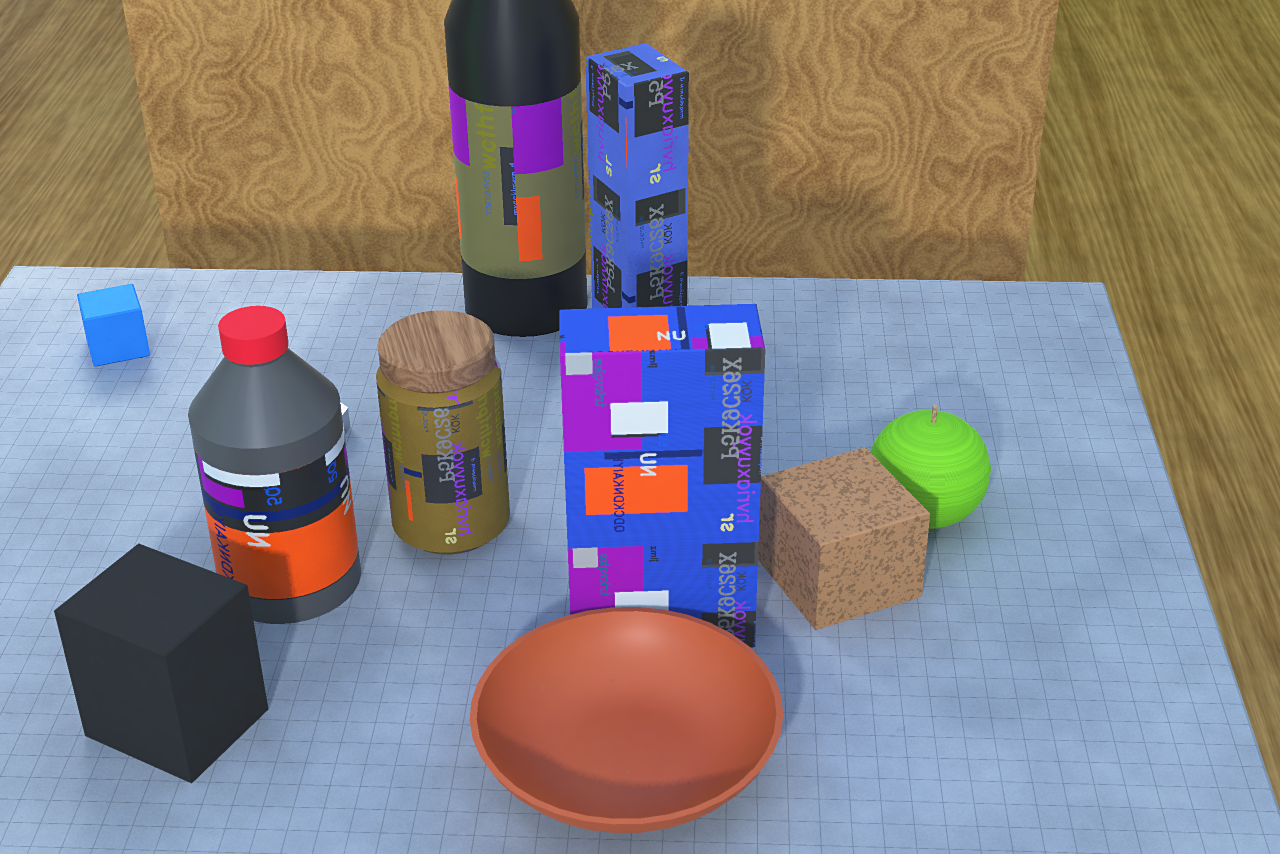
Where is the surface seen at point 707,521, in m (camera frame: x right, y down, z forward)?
(0.030, 0.042, 0.810)

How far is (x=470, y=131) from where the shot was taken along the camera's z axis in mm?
1022

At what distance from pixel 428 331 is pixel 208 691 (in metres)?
0.206

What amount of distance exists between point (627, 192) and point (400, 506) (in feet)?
0.689

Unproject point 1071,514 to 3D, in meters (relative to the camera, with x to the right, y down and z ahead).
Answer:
(0.224, 0.045, 0.938)

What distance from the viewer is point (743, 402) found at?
2.542ft

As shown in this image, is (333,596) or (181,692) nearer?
(181,692)

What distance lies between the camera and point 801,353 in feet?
3.513

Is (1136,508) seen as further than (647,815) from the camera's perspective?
Yes

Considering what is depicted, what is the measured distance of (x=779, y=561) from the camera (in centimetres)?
88.3

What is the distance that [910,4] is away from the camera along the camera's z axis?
1.374 meters

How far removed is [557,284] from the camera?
1.077 meters

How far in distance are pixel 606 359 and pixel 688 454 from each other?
0.061 meters

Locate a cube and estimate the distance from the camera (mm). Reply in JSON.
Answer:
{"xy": [113, 324], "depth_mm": 1054}

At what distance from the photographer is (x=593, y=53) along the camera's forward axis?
55.45 inches

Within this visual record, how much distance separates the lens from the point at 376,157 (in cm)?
146.8

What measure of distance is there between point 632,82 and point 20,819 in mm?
463

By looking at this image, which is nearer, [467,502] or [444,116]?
[467,502]
